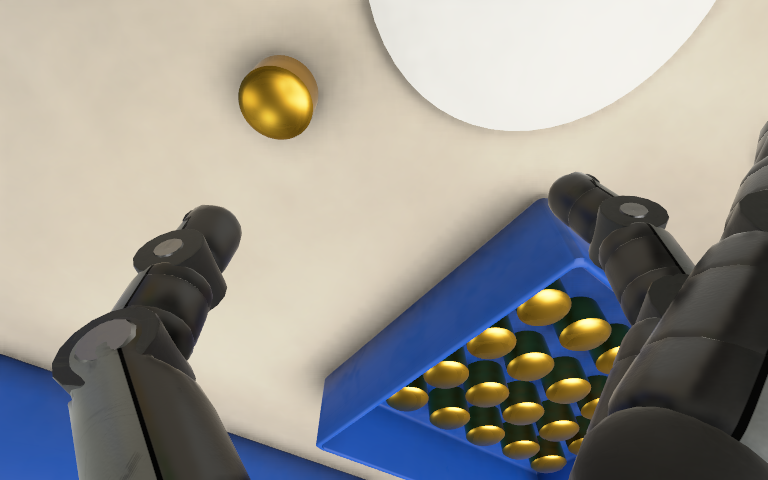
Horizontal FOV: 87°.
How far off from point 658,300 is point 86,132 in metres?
0.45

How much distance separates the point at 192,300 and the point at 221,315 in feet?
1.45

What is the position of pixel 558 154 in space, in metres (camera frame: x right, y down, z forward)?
(0.164, -0.080, 0.381)

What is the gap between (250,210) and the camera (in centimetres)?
41.7

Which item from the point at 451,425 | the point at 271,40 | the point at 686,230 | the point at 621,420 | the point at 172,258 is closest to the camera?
the point at 621,420

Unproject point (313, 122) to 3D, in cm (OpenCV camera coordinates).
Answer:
(-6.3, -10.5, 36.1)

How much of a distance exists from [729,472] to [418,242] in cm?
40.7

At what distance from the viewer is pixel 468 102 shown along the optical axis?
13.19 inches

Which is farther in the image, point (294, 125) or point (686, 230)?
point (686, 230)

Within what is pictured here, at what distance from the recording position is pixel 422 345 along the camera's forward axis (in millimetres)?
433

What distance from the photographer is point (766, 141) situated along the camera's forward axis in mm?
86

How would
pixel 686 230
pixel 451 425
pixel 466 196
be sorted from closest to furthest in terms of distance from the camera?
1. pixel 466 196
2. pixel 686 230
3. pixel 451 425

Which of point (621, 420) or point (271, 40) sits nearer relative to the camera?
point (621, 420)

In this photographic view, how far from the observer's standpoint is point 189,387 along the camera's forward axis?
80 millimetres

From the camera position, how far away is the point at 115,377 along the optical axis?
77 mm

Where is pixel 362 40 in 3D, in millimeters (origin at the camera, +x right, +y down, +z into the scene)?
(-17, -159, 321)

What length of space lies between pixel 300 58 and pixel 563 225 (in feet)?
0.88

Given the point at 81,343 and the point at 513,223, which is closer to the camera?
the point at 81,343

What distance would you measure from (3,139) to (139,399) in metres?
0.44

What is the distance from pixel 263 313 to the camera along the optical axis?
1.668 feet

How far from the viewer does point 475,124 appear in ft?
1.14

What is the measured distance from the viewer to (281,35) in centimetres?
31.9
